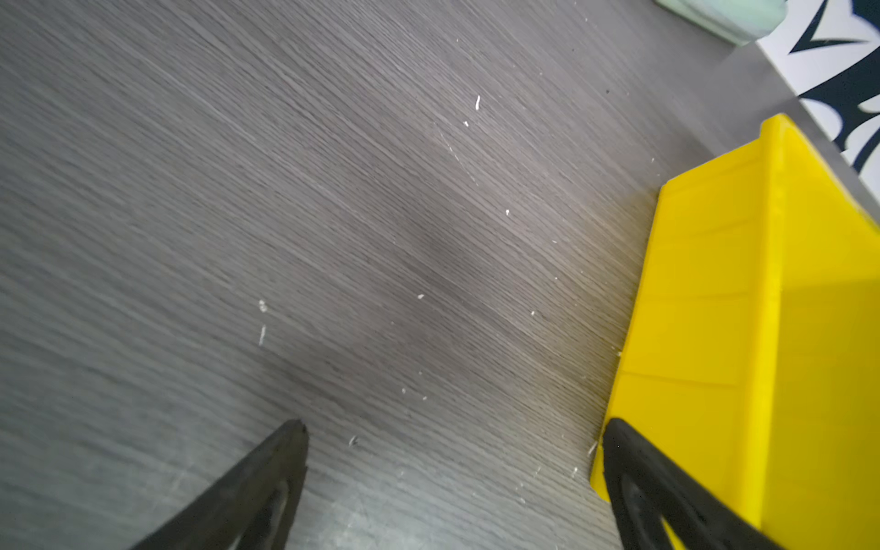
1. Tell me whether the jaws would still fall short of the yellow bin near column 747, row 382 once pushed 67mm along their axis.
no
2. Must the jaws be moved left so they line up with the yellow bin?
no
